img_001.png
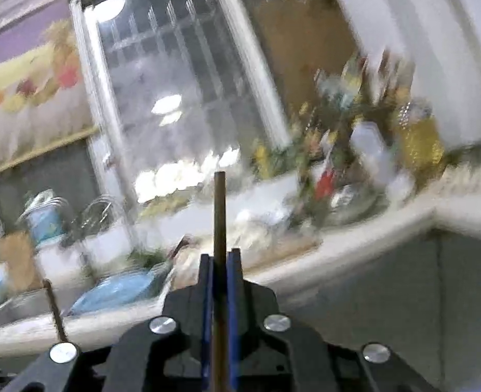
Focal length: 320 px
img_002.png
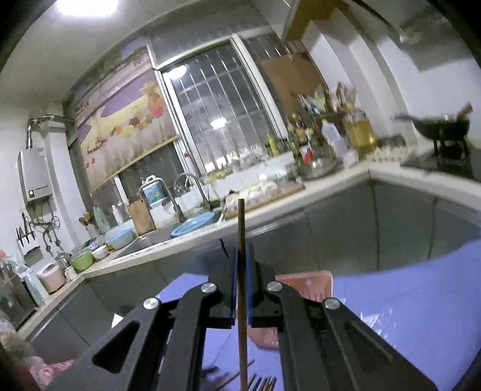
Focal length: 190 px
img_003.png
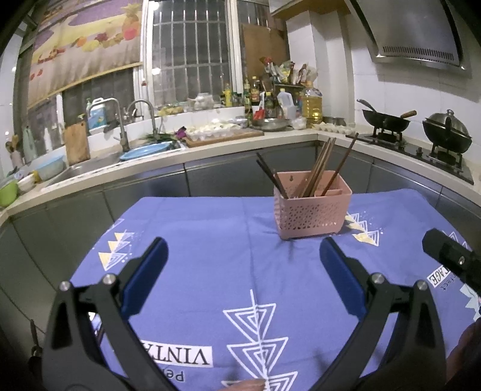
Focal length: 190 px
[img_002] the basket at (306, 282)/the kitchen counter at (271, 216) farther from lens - The kitchen counter
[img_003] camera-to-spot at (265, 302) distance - 0.26m
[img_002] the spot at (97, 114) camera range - 1.18m
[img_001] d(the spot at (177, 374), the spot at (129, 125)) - 1.46m
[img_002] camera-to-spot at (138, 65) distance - 1.10m
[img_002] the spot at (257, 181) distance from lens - 1.17m
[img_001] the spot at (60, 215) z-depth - 1.22m
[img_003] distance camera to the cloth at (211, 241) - 0.40m
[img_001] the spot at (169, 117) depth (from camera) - 1.43m
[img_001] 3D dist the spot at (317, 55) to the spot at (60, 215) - 1.33m
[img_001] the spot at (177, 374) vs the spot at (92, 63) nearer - The spot at (177, 374)
